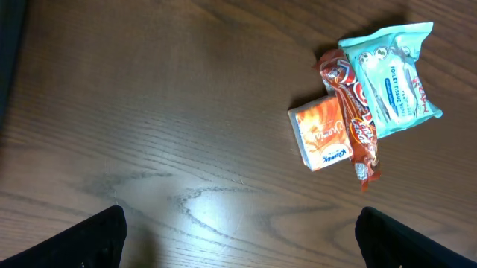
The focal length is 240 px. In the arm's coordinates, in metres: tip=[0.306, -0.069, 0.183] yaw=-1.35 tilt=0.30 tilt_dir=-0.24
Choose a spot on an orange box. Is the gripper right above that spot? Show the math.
Orange box: pixel (317, 117)
Where the gripper would land: (217, 132)
Gap right in the picture ≈ 0.105 m
Gap up in the picture ≈ 0.020 m
Picture right, in the arm's axes = (cos(yaw), sin(yaw)) = (cos(-1.35), sin(-1.35)) = (0.219, -0.976)
Picture up, in the arm's axes = (-sin(yaw), cos(yaw)) = (0.976, 0.219)
Move = gap right * picture right + gap up * picture up = 0.105 * (0.219, -0.976) + 0.020 * (0.976, 0.219) = (0.043, -0.098) m
New position = tip + move = (0.306, -0.069) + (0.043, -0.098) = (0.349, -0.167) m
Length of the move = sqrt(0.043^2 + (-0.098)^2) = 0.107 m
Lined up (within 0.02 m)? 0.107 >= 0.02, so no
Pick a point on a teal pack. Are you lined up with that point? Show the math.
Teal pack: pixel (383, 52)
Where the gripper would land: (217, 132)
Gap right in the picture ≈ 0.172 m
Gap up in the picture ≈ 0.090 m
Picture right, in the arm's axes = (cos(yaw), sin(yaw)) = (cos(-1.35), sin(-1.35)) = (0.219, -0.976)
Picture up, in the arm's axes = (-sin(yaw), cos(yaw)) = (0.976, 0.219)
Move = gap right * picture right + gap up * picture up = 0.172 * (0.219, -0.976) + 0.090 * (0.976, 0.219) = (0.126, -0.148) m
New position = tip + move = (0.306, -0.069) + (0.126, -0.148) = (0.432, -0.217) m
Length of the move = sqrt(0.126^2 + (-0.148)^2) = 0.194 m
Lined up (within 0.02 m)? 0.194 >= 0.02, so no
